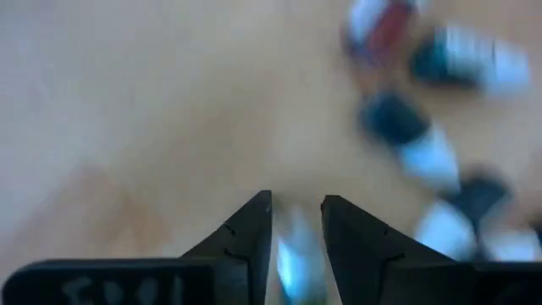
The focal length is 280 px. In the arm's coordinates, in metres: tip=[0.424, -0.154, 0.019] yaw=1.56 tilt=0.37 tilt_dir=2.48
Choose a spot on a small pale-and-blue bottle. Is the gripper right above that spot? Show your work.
Small pale-and-blue bottle: at (291, 246)
Spot straight below the gripper: (295, 200)
Offset right in the image: about -0.002 m
Offset up in the image: about -0.019 m
Image right, in the arm's axes = (cos(yaw), sin(yaw)) = (cos(1.56), sin(1.56)) = (0.011, 1.000)
Image up, in the arm's axes = (-sin(yaw), cos(yaw)) = (-1.000, 0.011)
Move = offset right * image right + offset up * image up = -0.002 * (0.011, 1.000) + (-0.019) * (-1.000, 0.011) = (0.019, -0.002) m
Target = tip + move = (0.424, -0.154) + (0.019, -0.002) = (0.443, -0.156) m
Distance to move = sqrt(0.019^2 + (-0.002)^2) = 0.019 m
Lined up (within 0.02 m)? 0.019 < 0.02, so yes
